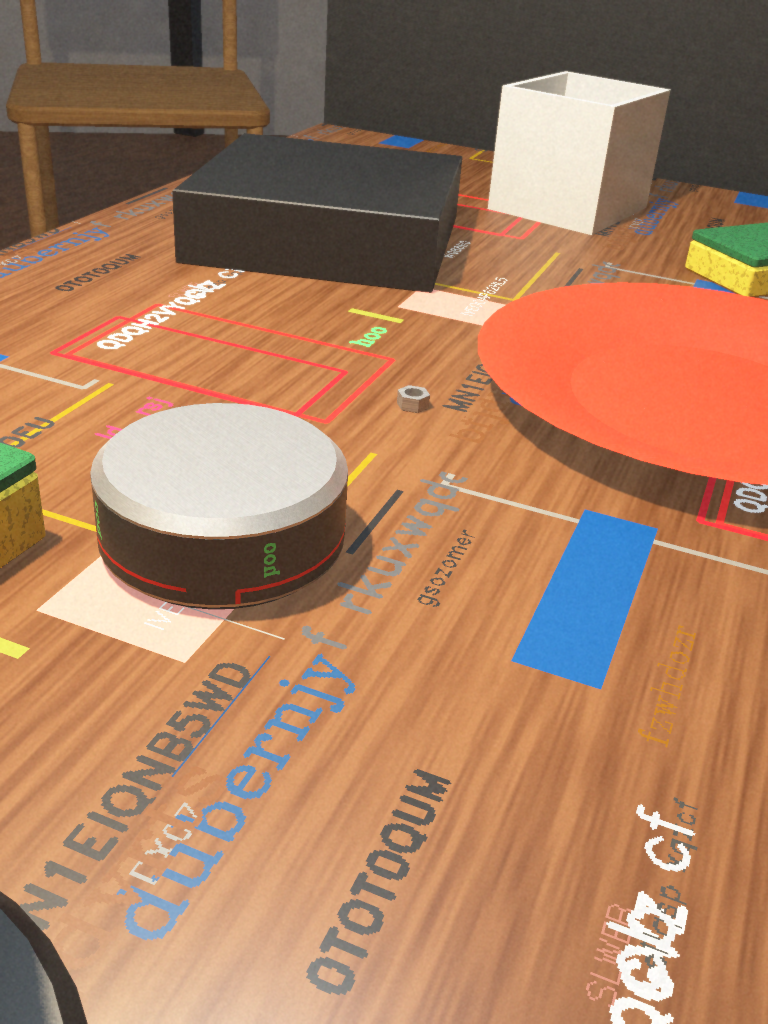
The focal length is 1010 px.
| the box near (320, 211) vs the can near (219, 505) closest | the can |
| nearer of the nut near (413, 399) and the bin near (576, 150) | the nut |
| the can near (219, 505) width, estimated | 80 mm |
